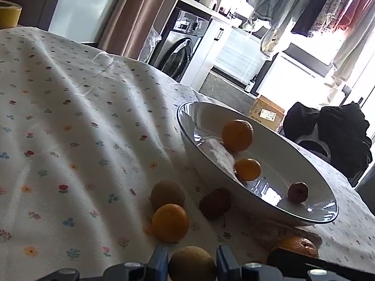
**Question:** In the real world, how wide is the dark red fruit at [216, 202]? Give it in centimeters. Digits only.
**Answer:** 2.8

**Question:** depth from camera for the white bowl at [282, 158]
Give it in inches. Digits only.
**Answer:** 15.0

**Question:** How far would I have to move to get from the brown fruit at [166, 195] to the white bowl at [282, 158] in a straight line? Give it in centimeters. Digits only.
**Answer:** 22.0

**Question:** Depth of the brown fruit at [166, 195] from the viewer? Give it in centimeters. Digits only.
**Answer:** 21.3

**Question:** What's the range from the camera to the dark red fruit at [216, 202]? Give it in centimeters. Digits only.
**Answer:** 23.6

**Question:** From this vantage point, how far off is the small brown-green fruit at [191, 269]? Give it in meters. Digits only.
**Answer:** 0.134

